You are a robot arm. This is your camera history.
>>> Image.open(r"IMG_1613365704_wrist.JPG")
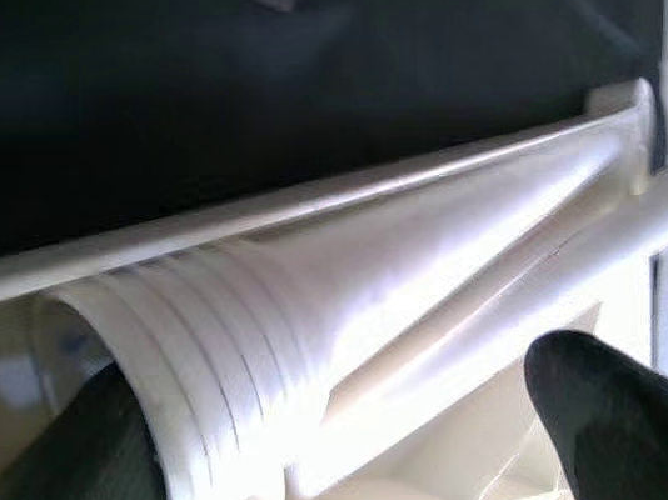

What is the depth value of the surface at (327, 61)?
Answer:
About 14.6 cm
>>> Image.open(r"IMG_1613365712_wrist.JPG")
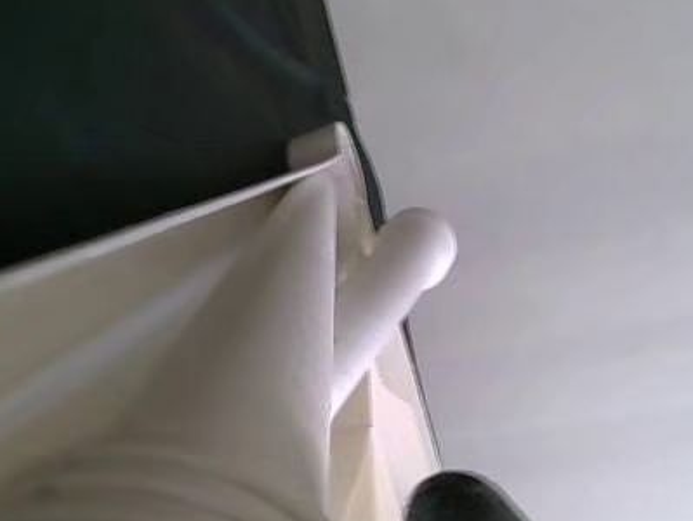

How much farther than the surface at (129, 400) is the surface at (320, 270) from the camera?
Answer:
About 2.6 cm
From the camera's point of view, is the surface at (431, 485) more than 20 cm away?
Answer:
No
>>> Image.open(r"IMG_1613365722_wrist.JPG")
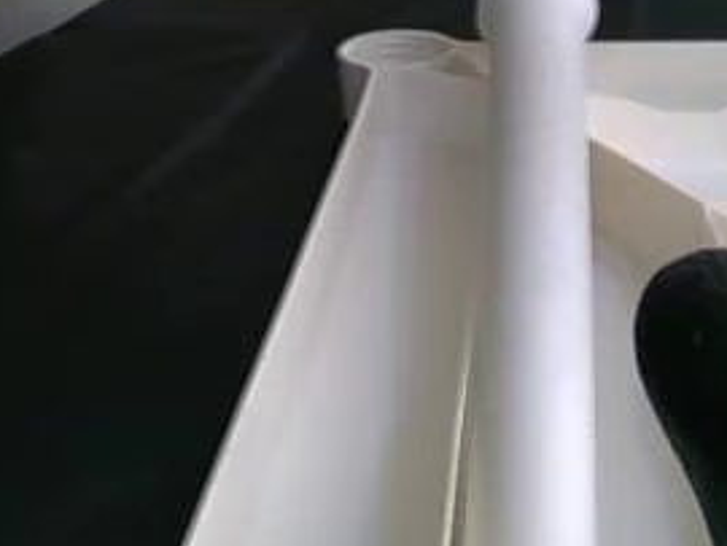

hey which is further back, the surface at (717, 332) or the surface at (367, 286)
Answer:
The surface at (367, 286)
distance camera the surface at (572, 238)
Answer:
About 29.9 cm
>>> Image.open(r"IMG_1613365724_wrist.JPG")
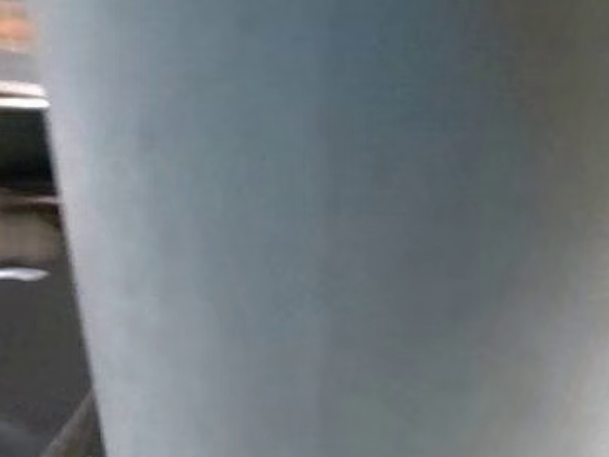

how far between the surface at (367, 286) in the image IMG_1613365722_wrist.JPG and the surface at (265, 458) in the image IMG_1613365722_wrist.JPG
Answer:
About 10.2 cm
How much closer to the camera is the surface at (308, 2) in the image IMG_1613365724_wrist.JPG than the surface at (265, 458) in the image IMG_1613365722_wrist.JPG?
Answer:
24.5 cm
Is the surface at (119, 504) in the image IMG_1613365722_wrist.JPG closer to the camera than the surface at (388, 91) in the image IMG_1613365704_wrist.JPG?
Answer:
No
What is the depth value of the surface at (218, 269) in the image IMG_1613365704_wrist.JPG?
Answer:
About 8.4 cm
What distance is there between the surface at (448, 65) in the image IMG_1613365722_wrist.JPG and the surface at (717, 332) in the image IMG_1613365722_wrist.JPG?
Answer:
About 37.5 cm
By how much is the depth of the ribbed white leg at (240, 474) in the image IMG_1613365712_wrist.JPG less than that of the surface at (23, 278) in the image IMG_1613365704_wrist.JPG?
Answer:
2.8 cm
